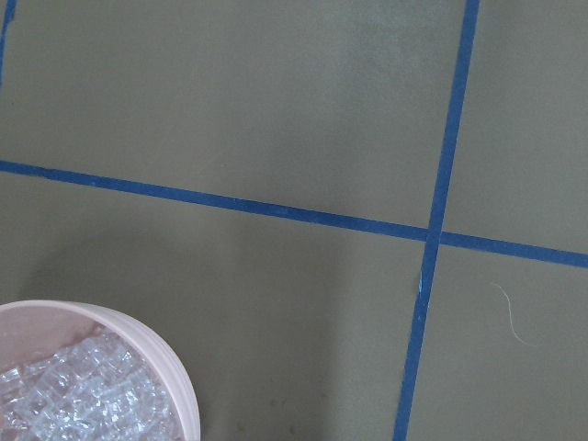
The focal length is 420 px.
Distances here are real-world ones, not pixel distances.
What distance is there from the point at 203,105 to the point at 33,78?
0.536 ft

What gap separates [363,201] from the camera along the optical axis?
34.2 centimetres

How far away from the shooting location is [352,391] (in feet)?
1.112

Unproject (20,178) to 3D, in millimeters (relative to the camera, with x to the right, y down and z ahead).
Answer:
(-247, -36, 382)

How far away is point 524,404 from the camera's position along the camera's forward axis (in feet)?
1.057

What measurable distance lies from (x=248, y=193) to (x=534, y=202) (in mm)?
224

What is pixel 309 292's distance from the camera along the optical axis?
34.5 centimetres

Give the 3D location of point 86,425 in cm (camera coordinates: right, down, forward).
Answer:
(-15.0, 14.9, 30.5)

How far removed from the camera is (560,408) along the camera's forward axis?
31.9 cm

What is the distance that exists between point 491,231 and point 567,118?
10.4 cm

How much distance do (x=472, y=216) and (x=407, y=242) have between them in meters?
0.054

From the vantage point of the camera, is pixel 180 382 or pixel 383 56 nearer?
pixel 180 382

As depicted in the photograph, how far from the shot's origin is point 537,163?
326mm

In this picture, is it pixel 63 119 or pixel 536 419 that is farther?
pixel 63 119

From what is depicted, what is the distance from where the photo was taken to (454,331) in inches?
12.99

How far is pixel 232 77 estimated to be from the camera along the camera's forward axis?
1.177 ft

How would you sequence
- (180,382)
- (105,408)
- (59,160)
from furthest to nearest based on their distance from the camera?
(59,160)
(105,408)
(180,382)

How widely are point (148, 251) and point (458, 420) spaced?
11.23 inches

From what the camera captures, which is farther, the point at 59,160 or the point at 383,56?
the point at 59,160

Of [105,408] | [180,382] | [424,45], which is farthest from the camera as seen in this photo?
[424,45]

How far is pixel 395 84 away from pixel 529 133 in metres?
0.110

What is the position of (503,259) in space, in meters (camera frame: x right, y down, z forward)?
(0.160, 0.031, 0.327)

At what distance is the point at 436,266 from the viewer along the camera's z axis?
333 mm
